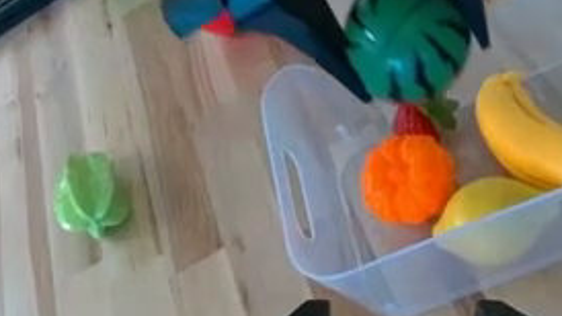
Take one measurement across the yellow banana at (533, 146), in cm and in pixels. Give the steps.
True size ≈ 3.6 cm
Edges: (510, 176), (555, 119)
Apparent size = sqrt((555 - 510)^2 + (176 - 119)^2) = 73 px
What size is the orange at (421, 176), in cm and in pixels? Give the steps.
True size ≈ 5.2 cm
Edges: (362, 176), (456, 176)
Apparent size = 456 - 362 = 94 px
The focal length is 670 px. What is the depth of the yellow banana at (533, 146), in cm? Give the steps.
Depth = focal length * true size / apparent size = 670 * 3.6 / 73 = 33.0 cm
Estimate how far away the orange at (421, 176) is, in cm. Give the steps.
Depth = focal length * true size / apparent size = 670 * 5.2 / 94 = 37.1 cm
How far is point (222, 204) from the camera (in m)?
0.445
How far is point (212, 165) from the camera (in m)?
0.465
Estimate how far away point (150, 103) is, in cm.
52.0
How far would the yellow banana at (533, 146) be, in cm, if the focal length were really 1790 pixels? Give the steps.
Depth = focal length * true size / apparent size = 1790 * 3.6 / 73 = 88.3 cm
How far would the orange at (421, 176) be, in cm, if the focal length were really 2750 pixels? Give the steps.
Depth = focal length * true size / apparent size = 2750 * 5.2 / 94 = 152.1 cm
